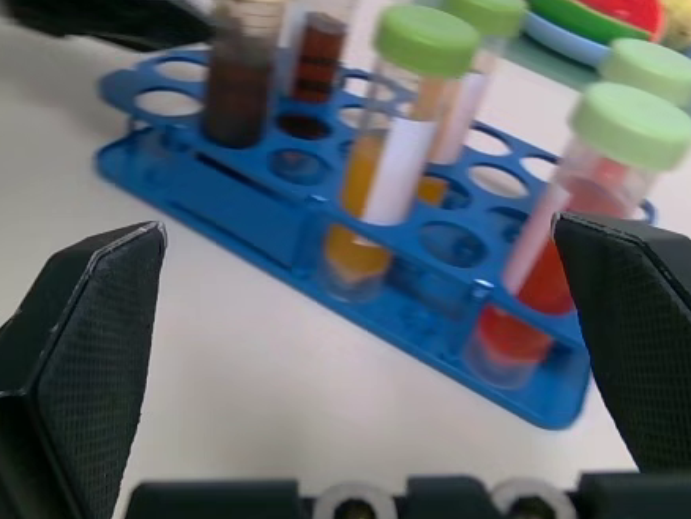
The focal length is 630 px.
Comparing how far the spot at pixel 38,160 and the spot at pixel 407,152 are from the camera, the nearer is the spot at pixel 407,152.
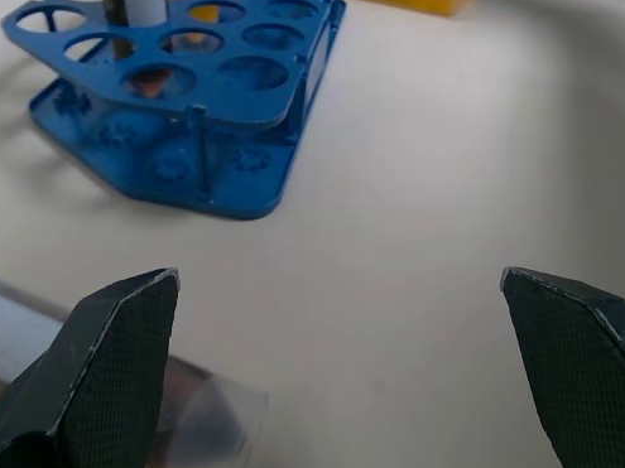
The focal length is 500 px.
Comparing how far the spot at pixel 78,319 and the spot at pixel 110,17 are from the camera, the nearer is the spot at pixel 78,319.
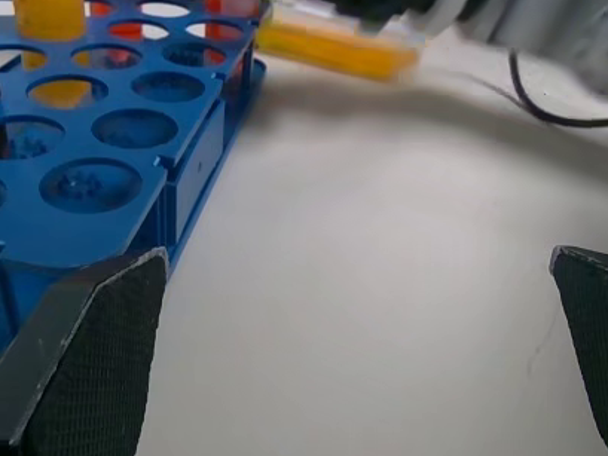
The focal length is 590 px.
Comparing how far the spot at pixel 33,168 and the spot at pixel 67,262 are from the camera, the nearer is the spot at pixel 67,262.
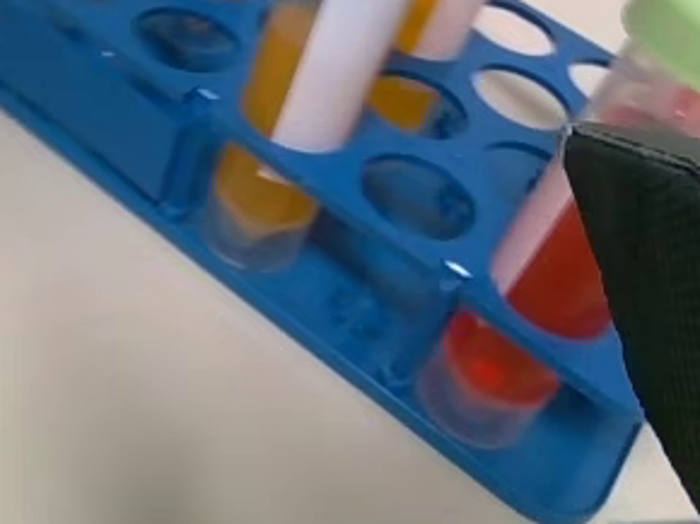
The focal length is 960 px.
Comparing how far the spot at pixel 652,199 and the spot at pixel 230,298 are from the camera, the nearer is the spot at pixel 652,199.
